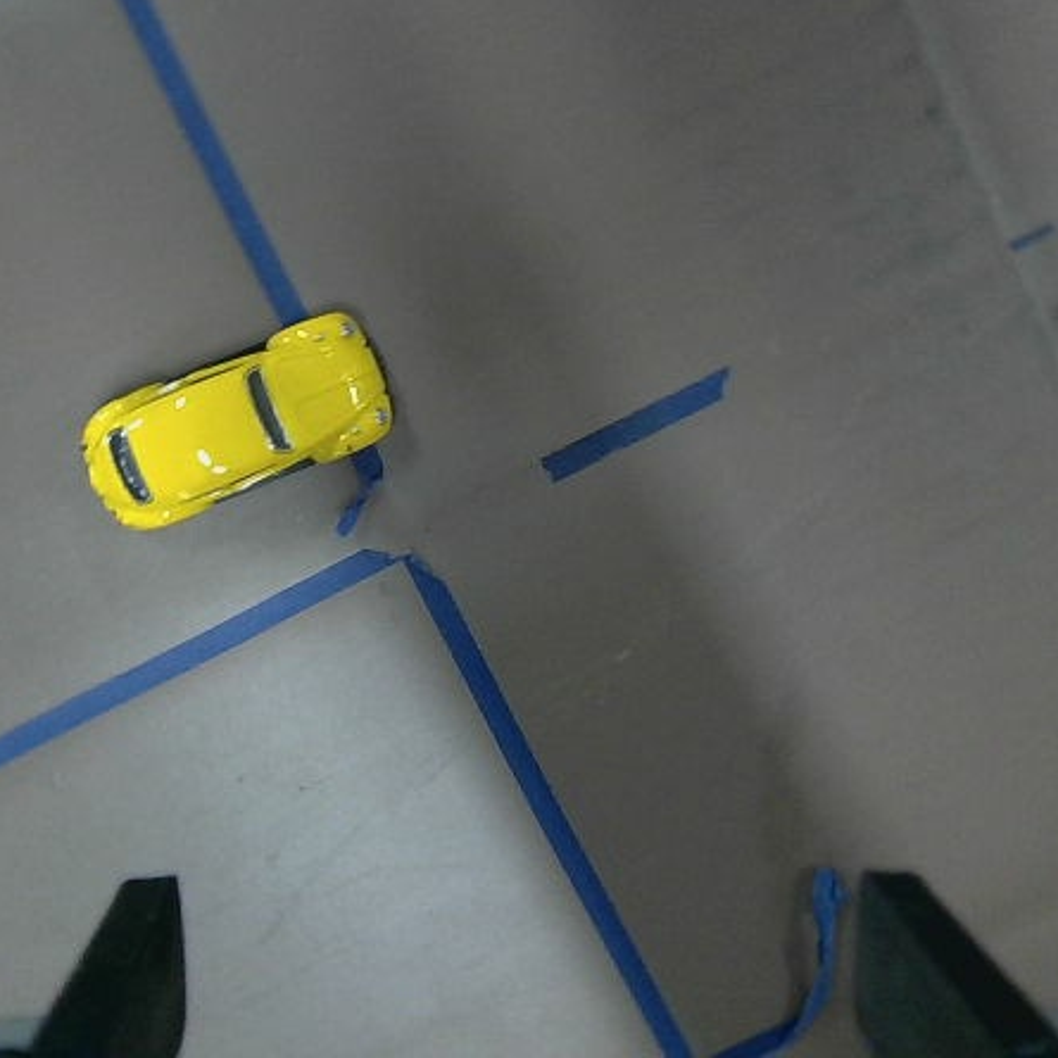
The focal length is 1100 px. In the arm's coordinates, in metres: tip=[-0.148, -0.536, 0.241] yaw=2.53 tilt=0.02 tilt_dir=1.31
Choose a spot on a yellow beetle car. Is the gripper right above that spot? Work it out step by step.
Yellow beetle car: pixel (191, 441)
Going straight down, the gripper lands at: (469, 568)
Error right in the picture ≈ -0.092 m
Error up in the picture ≈ 0.050 m
Picture right, in the arm's axes = (cos(yaw), sin(yaw)) = (cos(2.53), sin(2.53)) = (-0.819, 0.574)
Picture up, in the arm's axes = (-sin(yaw), cos(yaw)) = (-0.574, -0.819)
Move = error right · picture right + error up · picture up = -0.092 · (-0.819, 0.574) + 0.050 · (-0.574, -0.819) = (0.047, -0.094) m
Target = tip + move = (-0.148, -0.536) + (0.047, -0.094) = (-0.101, -0.630) m
Length of the move = √(0.047² + (-0.094)²) = 0.105 m
Lined up (within 0.02 m)? 0.105 ≥ 0.02, so no
